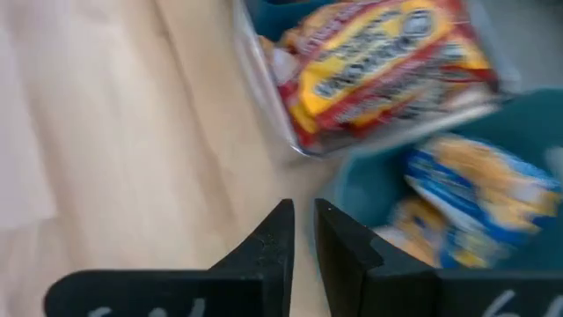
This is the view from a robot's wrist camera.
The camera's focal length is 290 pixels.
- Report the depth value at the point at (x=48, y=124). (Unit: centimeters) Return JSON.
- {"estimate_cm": 25.4}
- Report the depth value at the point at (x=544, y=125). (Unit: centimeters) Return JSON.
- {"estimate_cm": 28.2}
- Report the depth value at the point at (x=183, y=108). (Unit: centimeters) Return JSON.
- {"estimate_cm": 29.2}
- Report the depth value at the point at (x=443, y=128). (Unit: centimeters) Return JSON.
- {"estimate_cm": 27.8}
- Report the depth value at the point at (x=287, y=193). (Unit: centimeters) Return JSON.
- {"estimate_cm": 29.9}
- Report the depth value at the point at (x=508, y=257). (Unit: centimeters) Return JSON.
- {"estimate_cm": 30.4}
